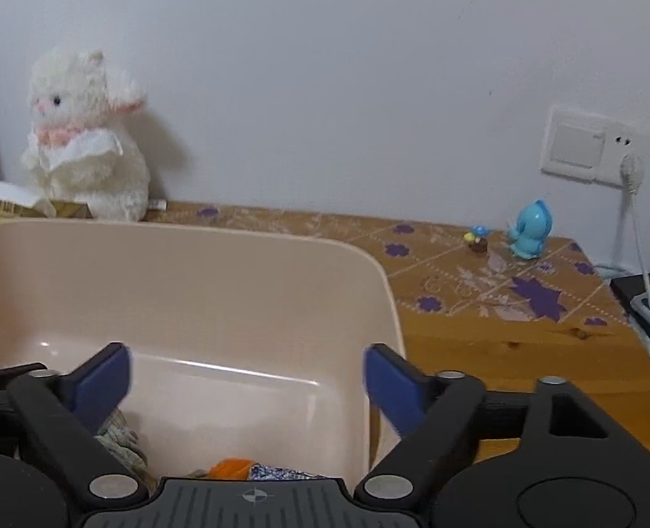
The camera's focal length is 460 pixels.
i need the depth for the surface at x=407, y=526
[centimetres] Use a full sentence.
From the lens, the surface at x=407, y=526 is about 5.3 cm away.
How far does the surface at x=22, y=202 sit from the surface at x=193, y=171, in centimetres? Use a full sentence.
distance from the surface at x=193, y=171 to the surface at x=22, y=202 is roughly 25.7 cm
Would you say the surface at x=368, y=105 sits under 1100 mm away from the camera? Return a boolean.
True
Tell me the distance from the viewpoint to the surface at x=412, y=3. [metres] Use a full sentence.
The camera is separated from the surface at x=412, y=3 by 0.474 m.
